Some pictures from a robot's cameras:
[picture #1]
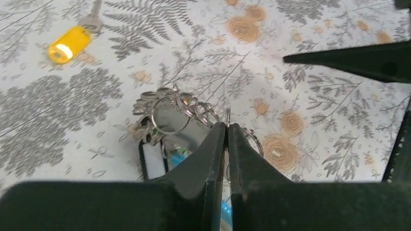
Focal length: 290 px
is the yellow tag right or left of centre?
left
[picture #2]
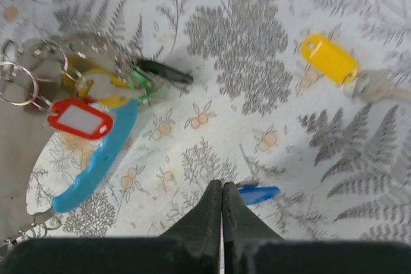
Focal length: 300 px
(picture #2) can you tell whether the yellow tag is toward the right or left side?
right
